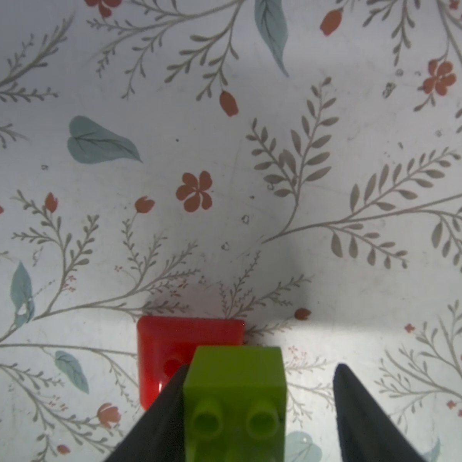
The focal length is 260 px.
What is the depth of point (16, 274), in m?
0.120
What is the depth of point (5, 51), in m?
0.109
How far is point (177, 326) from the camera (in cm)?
11.2
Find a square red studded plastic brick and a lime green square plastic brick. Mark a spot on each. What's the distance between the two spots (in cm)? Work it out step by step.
Square red studded plastic brick: at (170, 337), depth ≈ 10.7 cm
Lime green square plastic brick: at (235, 392), depth ≈ 7.3 cm
Gap across the image ≈ 3.0 cm
Depth gap = 10.7 - 7.3 = 3.4 cm
Total distance = sqrt(gap across the image^2 + depth gap^2) = sqrt(3.0^2 + 3.4^2) = 4.5 cm
